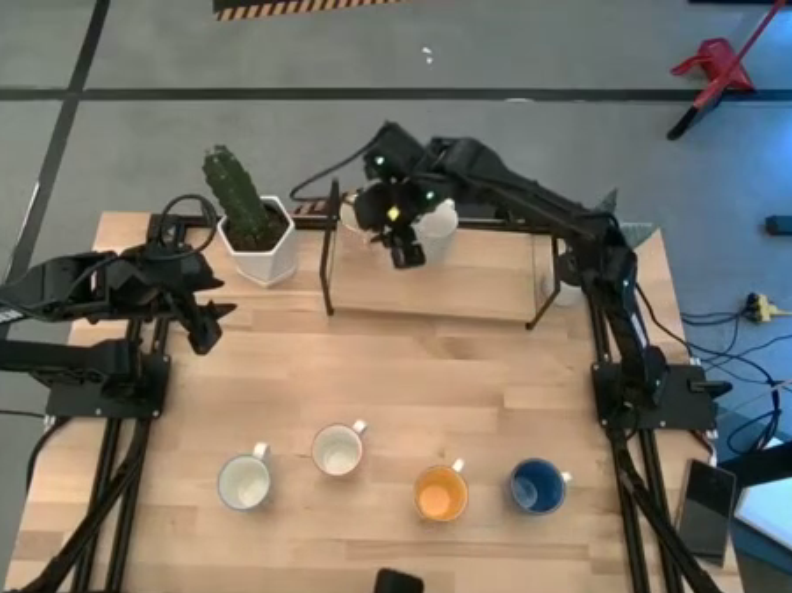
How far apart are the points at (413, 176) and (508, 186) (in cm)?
12.5
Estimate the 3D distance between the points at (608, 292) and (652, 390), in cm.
27.4
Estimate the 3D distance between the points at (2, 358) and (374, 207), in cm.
58.5
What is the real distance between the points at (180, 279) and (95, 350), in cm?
25.4
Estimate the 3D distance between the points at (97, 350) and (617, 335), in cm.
82.6
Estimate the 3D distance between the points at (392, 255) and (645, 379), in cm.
45.6
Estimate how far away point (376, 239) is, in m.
0.923
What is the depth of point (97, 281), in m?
0.695
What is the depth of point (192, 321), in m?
0.804
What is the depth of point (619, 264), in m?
0.753
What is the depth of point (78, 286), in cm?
68.2
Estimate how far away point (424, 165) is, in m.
0.746
